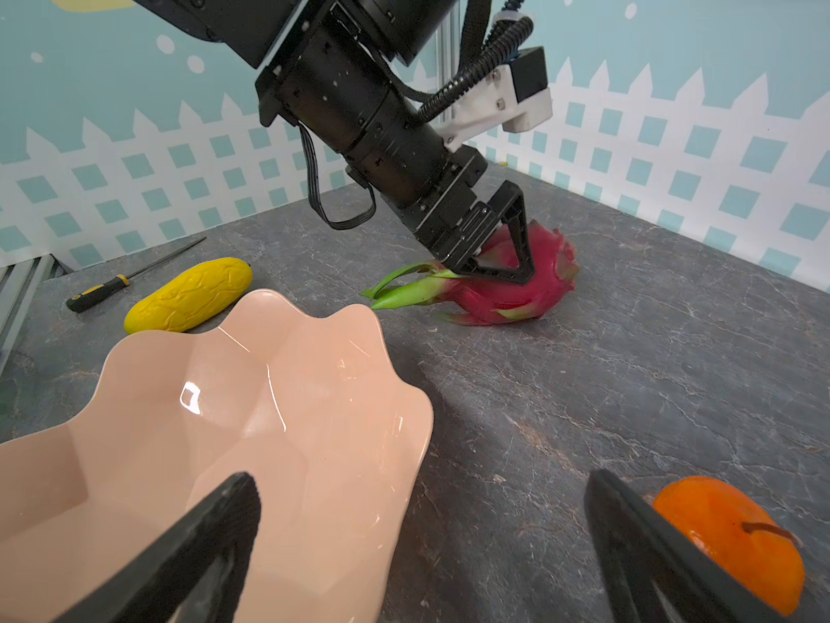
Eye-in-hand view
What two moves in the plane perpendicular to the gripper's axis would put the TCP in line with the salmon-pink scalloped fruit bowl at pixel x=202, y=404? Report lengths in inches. 6.6 in to the left, 4.1 in down.
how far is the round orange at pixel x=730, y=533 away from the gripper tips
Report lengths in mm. 175 mm.
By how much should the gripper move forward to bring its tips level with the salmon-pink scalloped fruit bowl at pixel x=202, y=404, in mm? 146 mm.
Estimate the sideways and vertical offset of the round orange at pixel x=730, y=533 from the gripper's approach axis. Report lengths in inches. 5.9 in to the right, 3.2 in down.
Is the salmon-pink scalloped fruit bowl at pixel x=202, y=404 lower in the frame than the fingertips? No.
